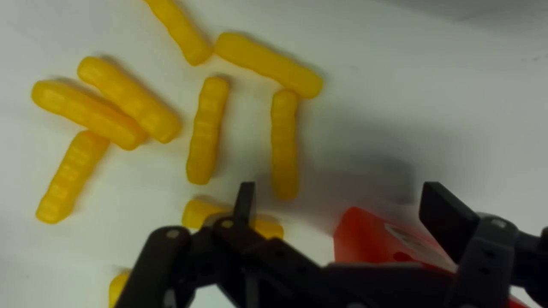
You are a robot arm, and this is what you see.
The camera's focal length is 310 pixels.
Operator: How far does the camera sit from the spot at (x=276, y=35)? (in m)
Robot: 0.151 meters.
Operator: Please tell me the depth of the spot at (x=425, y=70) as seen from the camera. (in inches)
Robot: 6.1 inches.
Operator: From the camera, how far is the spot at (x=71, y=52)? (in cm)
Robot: 15.2 centimeters.
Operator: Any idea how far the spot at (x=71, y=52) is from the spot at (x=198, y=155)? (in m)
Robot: 0.078 meters.
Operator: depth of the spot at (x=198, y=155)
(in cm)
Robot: 15.4 centimeters.
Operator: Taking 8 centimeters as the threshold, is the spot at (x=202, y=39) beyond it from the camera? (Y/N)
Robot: Y.
